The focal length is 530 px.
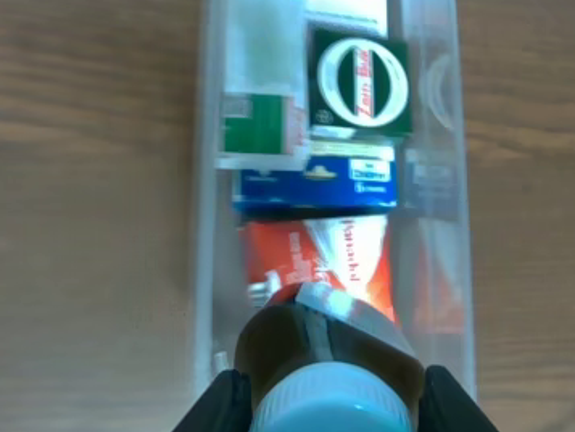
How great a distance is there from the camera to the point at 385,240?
313mm

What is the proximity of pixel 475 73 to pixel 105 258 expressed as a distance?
29.3 centimetres

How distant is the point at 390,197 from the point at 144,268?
0.514 feet

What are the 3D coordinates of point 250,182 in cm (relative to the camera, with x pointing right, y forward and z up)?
(-2.1, 30.7, 1.9)

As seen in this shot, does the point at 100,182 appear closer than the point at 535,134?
Yes

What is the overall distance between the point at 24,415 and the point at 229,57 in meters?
0.229

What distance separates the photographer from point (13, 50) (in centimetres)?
33.1

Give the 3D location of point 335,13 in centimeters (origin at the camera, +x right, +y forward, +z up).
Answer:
(3.2, 33.9, 13.2)

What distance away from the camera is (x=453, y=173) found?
0.370 meters

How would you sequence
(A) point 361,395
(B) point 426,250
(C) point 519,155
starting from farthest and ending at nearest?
(C) point 519,155
(B) point 426,250
(A) point 361,395

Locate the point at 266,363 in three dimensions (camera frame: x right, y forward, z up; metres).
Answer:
(-0.004, 0.106, -0.030)

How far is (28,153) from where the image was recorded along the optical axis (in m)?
0.322

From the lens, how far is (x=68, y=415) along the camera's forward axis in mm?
302

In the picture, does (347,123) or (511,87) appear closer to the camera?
(347,123)

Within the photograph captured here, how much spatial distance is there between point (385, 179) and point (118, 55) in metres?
0.189

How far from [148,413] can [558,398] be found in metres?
0.273

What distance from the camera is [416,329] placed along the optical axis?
345 millimetres

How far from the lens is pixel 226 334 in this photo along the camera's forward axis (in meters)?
0.324

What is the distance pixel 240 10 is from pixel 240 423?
0.263 meters

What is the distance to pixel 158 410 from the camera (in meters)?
0.310

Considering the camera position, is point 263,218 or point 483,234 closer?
point 263,218

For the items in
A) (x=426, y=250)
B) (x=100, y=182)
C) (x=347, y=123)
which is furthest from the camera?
(x=426, y=250)

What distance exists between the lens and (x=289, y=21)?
303 mm
